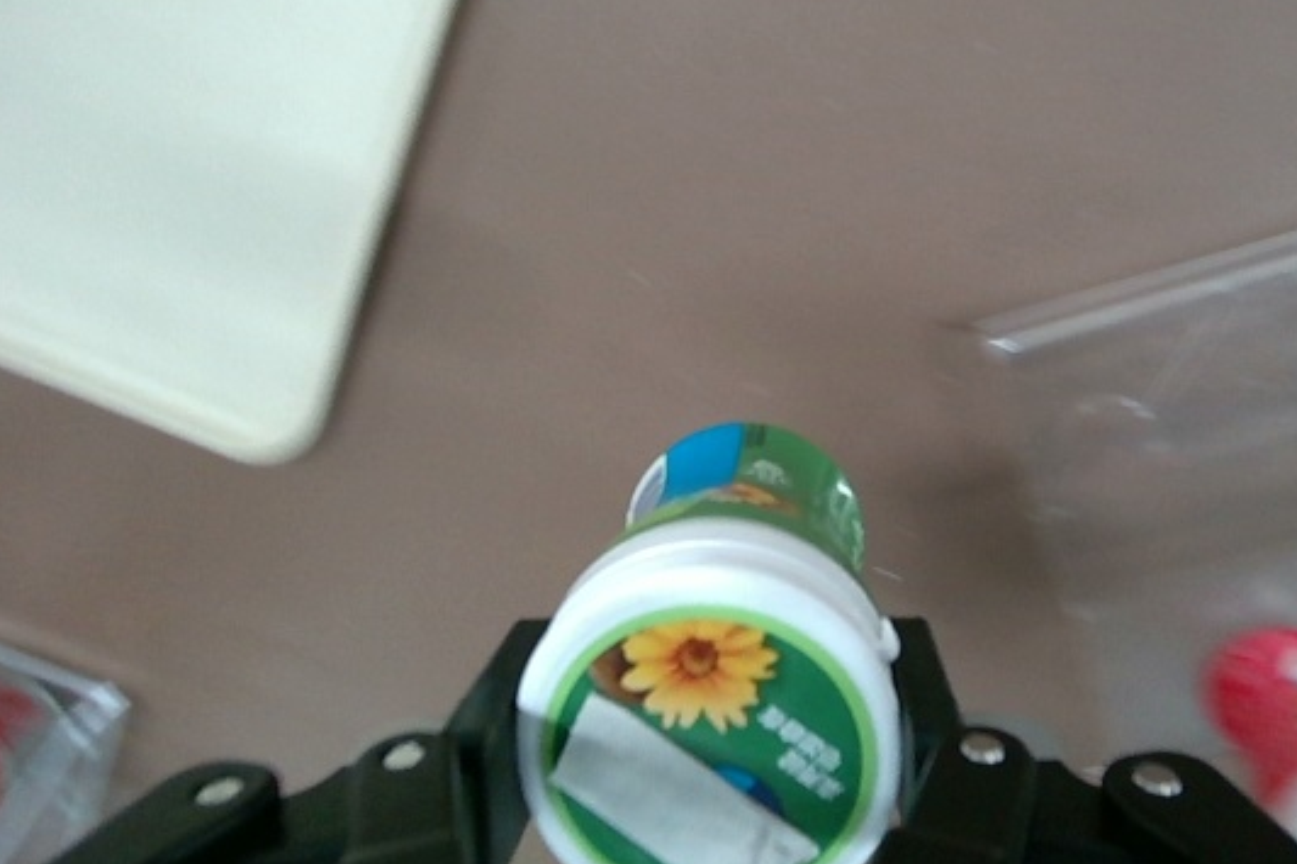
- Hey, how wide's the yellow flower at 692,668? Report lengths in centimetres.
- Around 1.8 centimetres.
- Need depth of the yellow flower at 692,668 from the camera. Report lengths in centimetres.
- Around 12.6 centimetres.
